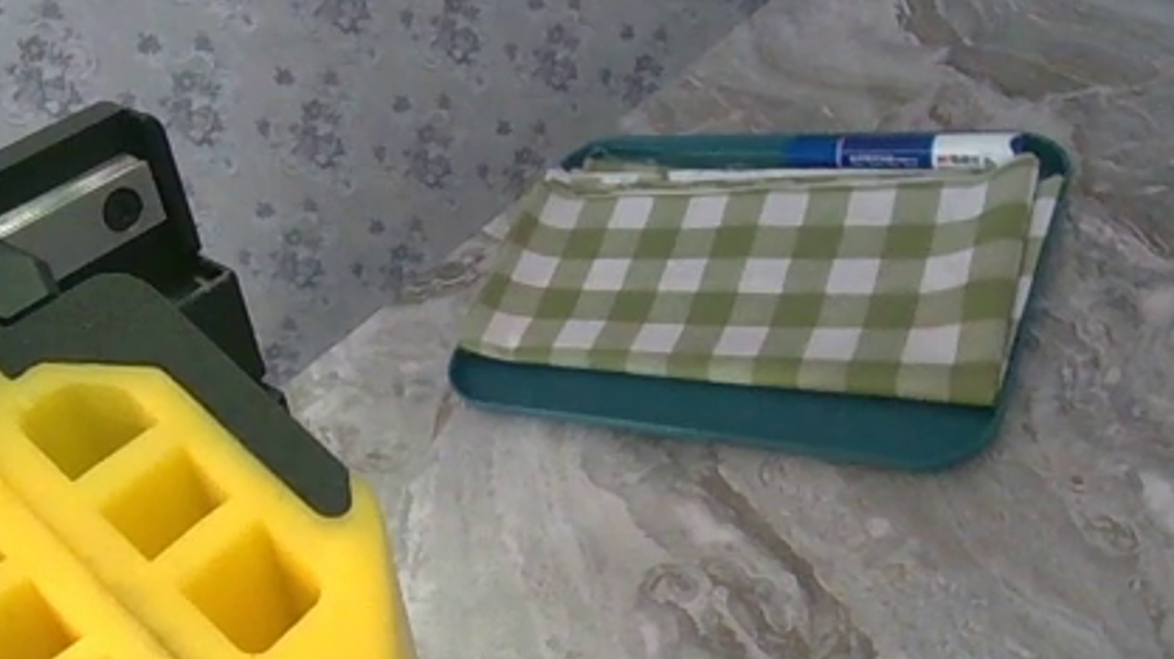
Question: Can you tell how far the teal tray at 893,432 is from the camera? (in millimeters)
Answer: around 519 mm

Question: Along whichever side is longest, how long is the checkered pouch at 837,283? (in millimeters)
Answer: around 306 mm

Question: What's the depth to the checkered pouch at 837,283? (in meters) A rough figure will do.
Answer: around 0.58 m

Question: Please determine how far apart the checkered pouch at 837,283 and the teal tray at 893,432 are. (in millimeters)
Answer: around 104 mm

